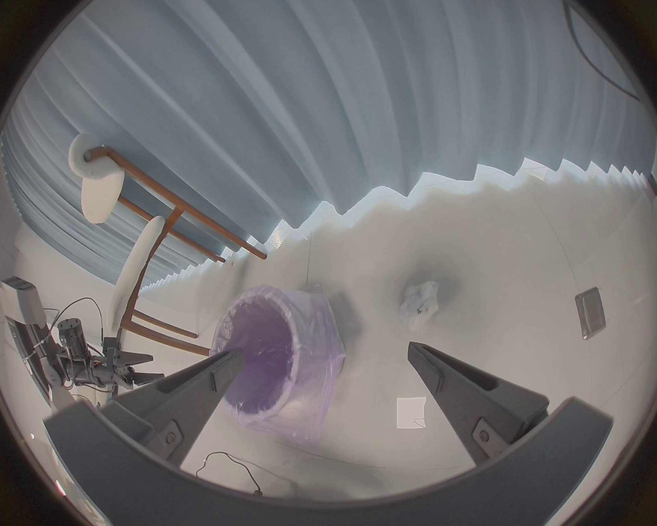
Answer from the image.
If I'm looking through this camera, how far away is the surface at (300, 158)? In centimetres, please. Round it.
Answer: 49
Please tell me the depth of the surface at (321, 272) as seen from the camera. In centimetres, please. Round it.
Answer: 57
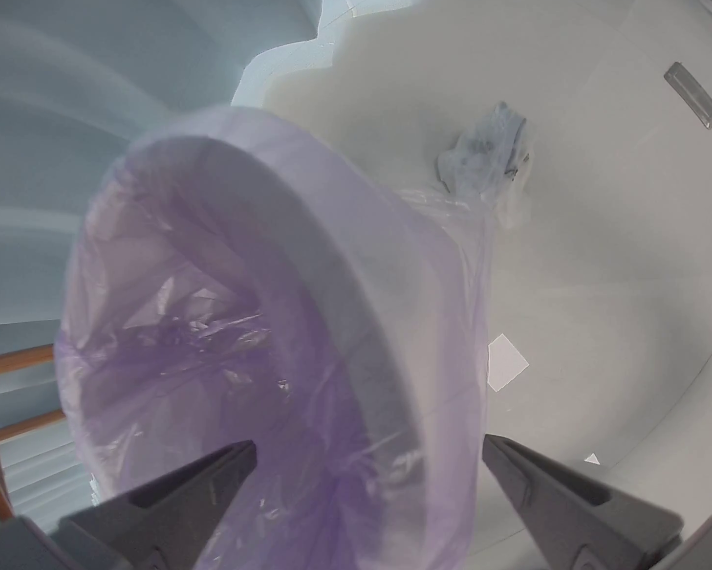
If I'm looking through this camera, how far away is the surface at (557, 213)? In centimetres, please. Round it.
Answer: 23
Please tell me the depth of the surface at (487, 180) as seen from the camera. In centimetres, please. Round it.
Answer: 21
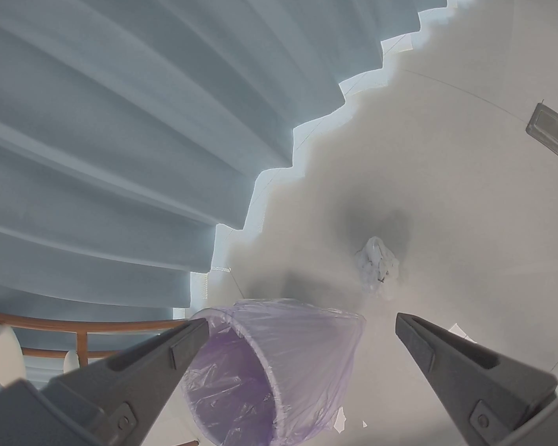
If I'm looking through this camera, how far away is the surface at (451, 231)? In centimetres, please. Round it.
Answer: 29
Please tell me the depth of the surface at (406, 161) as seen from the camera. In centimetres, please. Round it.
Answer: 37
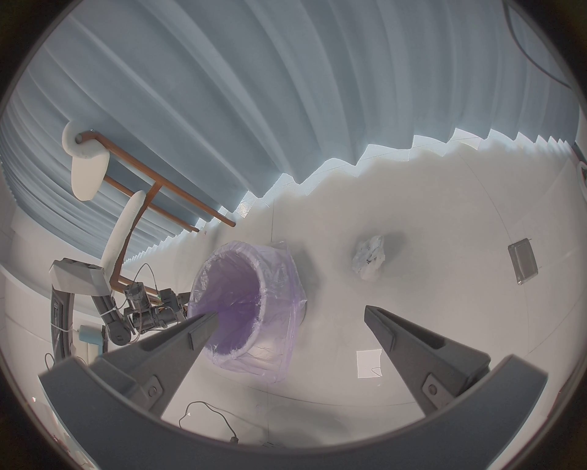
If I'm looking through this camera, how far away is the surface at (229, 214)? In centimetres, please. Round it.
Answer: 77
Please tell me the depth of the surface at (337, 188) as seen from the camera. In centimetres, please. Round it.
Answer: 57
